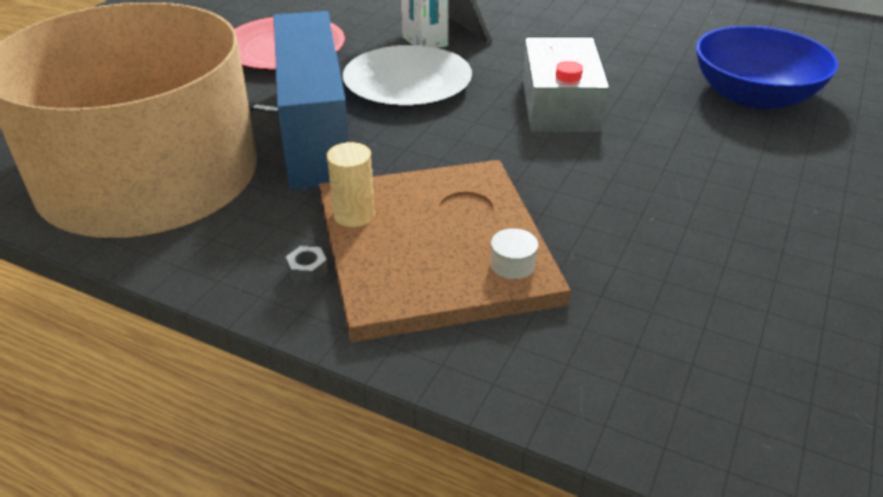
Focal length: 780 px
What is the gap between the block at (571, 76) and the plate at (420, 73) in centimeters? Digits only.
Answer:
6.7
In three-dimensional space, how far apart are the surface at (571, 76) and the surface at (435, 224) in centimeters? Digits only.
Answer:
26.2
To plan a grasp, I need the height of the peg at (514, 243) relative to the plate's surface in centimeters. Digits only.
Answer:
2.4
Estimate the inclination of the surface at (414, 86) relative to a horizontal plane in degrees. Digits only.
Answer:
0
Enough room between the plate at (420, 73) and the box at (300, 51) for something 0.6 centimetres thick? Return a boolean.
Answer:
True
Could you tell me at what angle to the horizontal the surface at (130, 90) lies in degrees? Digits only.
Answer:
89
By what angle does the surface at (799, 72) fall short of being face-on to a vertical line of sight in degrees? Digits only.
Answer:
48
